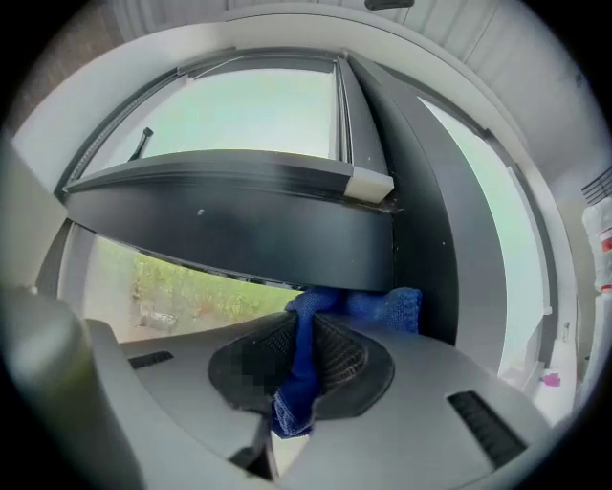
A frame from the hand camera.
- pixel (x=370, y=257) depth beyond pixel (x=267, y=340): 3 centimeters
- the cloth near (x=382, y=309) camera depth: 9 centimeters
- straight-line distance pixel (x=309, y=331) to the cloth near (x=382, y=309): 6 centimeters
- pixel (x=309, y=331) distance from lens: 10 centimeters
- viewer distance to pixel (x=317, y=345): 9 centimeters
